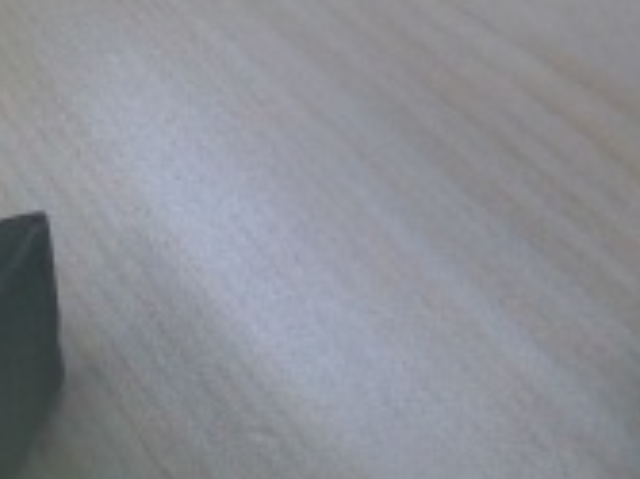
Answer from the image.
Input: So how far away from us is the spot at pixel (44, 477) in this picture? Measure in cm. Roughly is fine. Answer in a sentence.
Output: Seen from the camera, the spot at pixel (44, 477) lies at a depth of 10 centimetres.
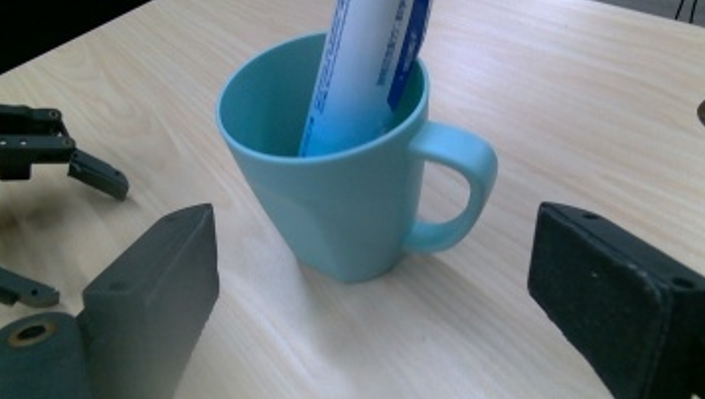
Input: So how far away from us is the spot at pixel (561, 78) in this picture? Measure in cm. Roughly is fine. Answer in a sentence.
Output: Seen from the camera, the spot at pixel (561, 78) lies at a depth of 31 centimetres.
